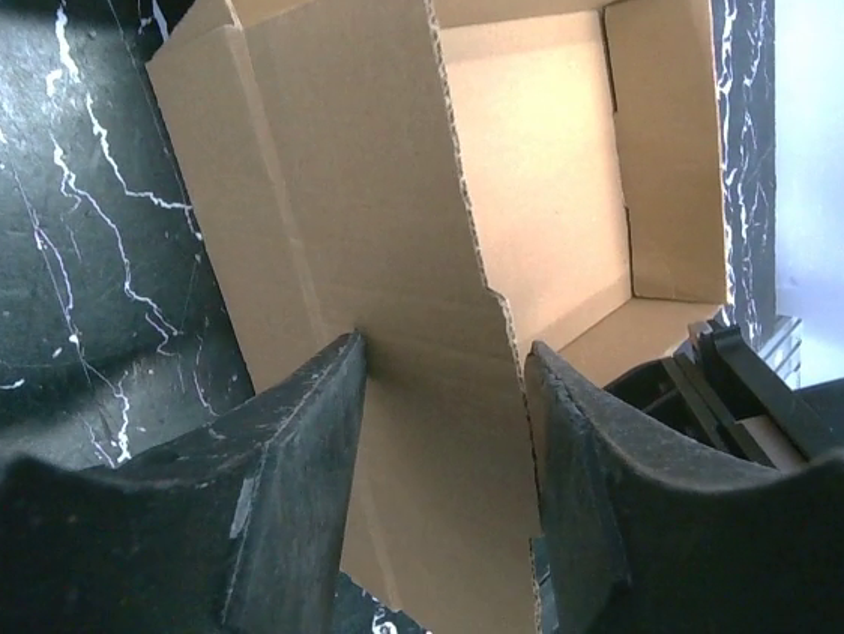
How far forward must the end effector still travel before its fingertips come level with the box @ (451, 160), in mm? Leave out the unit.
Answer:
8
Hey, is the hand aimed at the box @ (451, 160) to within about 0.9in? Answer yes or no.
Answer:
no
